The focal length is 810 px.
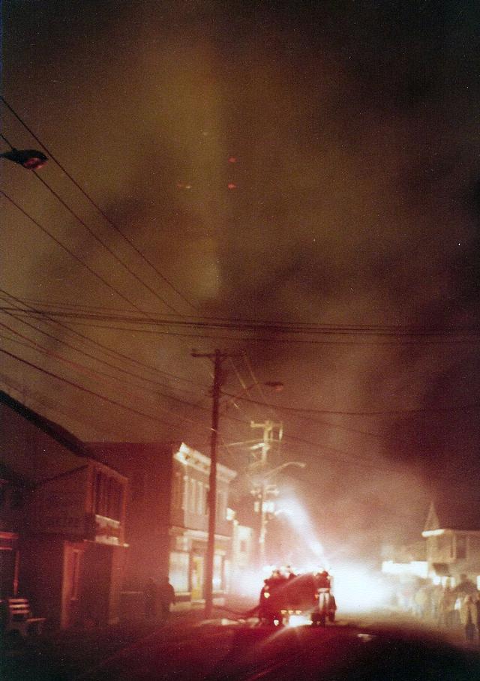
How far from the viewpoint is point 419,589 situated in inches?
1918

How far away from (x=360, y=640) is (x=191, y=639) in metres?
4.77

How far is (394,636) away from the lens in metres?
25.5

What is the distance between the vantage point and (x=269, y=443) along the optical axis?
4519cm

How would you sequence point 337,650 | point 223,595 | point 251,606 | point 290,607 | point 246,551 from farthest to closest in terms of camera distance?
point 246,551 → point 223,595 → point 251,606 → point 290,607 → point 337,650

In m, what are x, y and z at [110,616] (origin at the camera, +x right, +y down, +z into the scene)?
(-5.01, 10.68, 31.55)

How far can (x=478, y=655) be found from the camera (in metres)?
20.7

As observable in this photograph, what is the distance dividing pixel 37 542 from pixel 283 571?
8.96 m

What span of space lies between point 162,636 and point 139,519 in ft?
68.4

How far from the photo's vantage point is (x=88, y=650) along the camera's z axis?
19719mm

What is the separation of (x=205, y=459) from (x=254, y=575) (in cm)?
983

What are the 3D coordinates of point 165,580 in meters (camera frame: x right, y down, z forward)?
(-3.57, 11.45, 38.91)

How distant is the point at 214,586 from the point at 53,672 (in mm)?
38173

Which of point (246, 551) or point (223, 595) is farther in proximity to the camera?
point (246, 551)

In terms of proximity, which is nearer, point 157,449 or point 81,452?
point 81,452

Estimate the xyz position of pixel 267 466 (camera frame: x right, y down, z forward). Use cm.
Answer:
(155, 713, 4594)

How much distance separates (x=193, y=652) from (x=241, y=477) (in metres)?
43.7

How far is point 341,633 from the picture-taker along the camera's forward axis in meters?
25.3

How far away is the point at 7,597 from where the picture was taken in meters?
25.5

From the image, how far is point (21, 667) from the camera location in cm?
1633

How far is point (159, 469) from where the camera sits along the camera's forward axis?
44.1m

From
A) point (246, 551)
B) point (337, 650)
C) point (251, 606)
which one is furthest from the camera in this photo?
point (246, 551)

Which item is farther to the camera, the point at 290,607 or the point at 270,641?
the point at 290,607
